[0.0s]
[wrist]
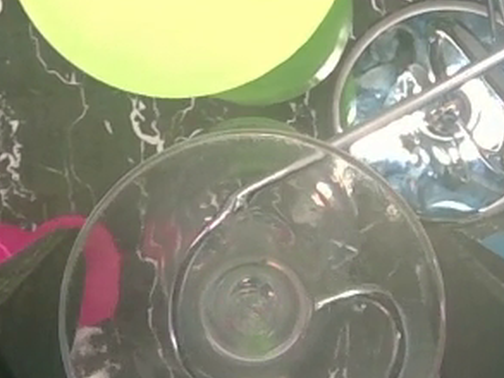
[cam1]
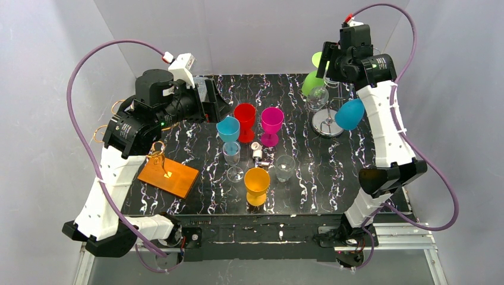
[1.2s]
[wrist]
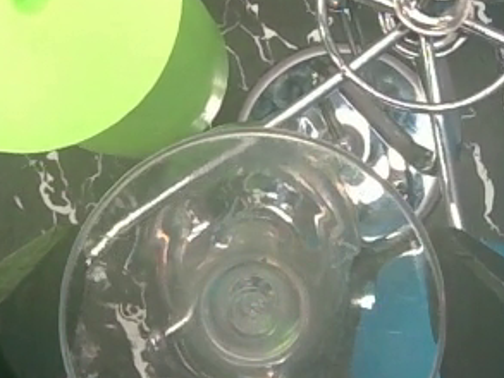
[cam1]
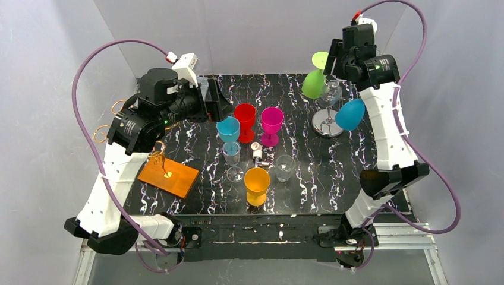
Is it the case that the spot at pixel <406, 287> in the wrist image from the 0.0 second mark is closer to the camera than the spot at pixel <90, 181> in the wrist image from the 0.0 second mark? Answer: Yep
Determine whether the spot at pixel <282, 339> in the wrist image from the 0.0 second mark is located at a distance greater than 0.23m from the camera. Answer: Nope
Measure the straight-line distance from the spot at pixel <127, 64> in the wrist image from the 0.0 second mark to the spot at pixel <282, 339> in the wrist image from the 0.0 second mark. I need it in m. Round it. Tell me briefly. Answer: Roughly 0.07m.
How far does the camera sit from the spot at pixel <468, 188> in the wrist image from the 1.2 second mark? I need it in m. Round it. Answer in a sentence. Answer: It's about 0.50m away.
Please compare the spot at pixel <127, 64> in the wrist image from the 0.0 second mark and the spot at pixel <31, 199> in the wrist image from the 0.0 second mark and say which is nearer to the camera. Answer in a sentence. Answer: The spot at pixel <127, 64> in the wrist image from the 0.0 second mark is the nearer one.
